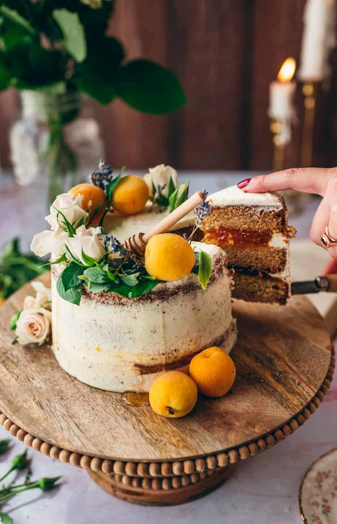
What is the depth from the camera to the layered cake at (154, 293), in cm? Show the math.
Opposite edges: (30, 247), (288, 247)
Physical size across the line of sight ≈ 23.3 cm
Apparent size = 288 − 30 = 258 px
Focal length ≈ 740 px
Depth = focal length × physical size / apparent size = 740 × 23.3 / 258 = 66.8 cm
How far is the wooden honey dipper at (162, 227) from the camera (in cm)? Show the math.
Opposite edges: (130, 251), (204, 192)
Physical size across the line of sight ≈ 8.4 cm
Apparent size = √((204 − 130)² + (251 − 192)²) = 95 px
Depth = focal length × physical size / apparent size = 740 × 8.4 / 95 = 65.4 cm
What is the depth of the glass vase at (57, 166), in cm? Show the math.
Opposite edges: (50, 91), (50, 204)
Physical size across the line of sight ≈ 16.4 cm
Apparent size = 204 − 91 = 113 px
Depth = focal length × physical size / apparent size = 740 × 16.4 / 113 = 107.4 cm
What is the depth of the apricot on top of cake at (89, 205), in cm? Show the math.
Opposite edges: (74, 186), (98, 224)
Physical size across the line of sight ≈ 4.4 cm
Apparent size = √((98 − 74)² + (224 − 186)²) = 45 px
Depth = focal length × physical size / apparent size = 740 × 4.4 / 45 = 72.4 cm
